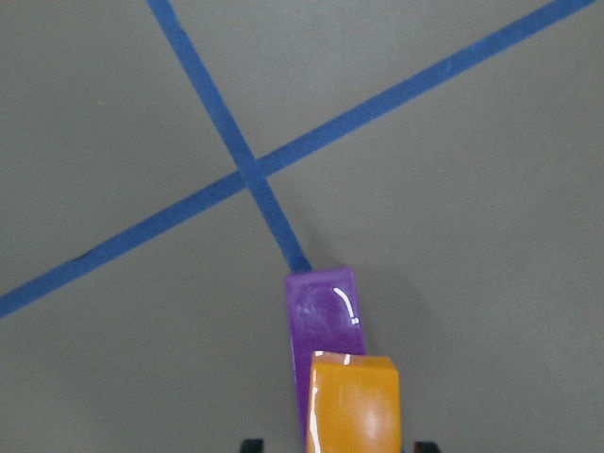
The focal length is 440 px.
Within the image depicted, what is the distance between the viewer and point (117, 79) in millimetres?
218

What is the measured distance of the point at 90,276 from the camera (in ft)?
0.71

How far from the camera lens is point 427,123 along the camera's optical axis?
8.26 inches

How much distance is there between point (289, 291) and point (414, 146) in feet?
0.30

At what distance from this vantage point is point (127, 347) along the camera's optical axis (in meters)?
0.21

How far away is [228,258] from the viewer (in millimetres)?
213

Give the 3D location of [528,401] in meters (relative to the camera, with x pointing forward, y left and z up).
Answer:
(0.204, -0.106, -0.083)

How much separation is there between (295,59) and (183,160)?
0.07 metres

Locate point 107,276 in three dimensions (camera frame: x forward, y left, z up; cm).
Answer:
(21.6, 9.7, -2.6)

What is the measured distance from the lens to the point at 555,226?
205 millimetres

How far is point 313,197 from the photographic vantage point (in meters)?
0.21

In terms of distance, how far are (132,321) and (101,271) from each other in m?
0.03

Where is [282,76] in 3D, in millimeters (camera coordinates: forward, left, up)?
(214, 10, 73)

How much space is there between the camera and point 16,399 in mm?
217

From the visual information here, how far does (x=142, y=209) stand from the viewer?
21.6cm

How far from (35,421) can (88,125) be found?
150 millimetres

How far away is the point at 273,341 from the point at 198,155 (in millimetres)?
98

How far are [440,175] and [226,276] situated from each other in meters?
0.11
